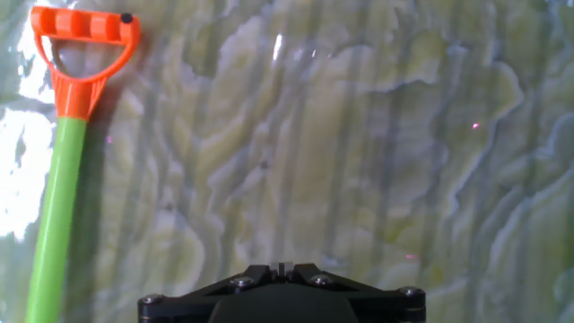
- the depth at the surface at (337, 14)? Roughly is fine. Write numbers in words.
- three hundred forty-eight millimetres
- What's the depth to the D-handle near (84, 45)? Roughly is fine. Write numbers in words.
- three hundred thirty-three millimetres
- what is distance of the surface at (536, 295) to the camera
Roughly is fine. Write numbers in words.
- three hundred thirty millimetres
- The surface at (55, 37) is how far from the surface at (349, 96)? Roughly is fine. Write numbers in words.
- two hundred thirty-seven millimetres
